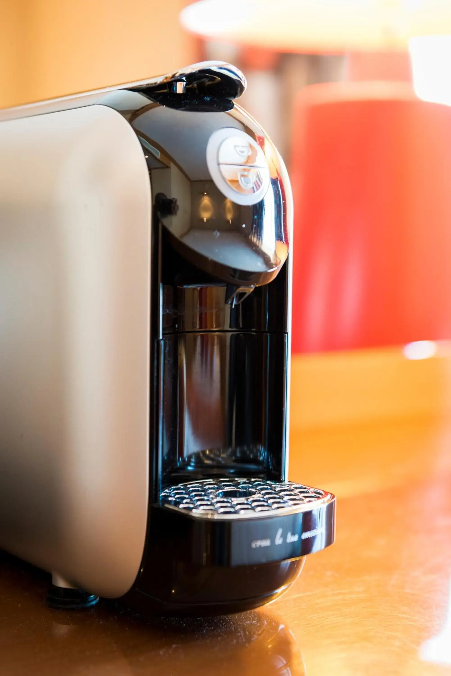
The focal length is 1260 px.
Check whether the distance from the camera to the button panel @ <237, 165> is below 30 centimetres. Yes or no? No.
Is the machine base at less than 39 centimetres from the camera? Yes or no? No.
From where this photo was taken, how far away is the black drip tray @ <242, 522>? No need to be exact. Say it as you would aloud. Seventy-one centimetres.
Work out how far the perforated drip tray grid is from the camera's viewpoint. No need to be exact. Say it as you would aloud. Seventy-five centimetres.
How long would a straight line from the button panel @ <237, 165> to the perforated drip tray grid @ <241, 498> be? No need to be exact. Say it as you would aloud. Twenty centimetres.
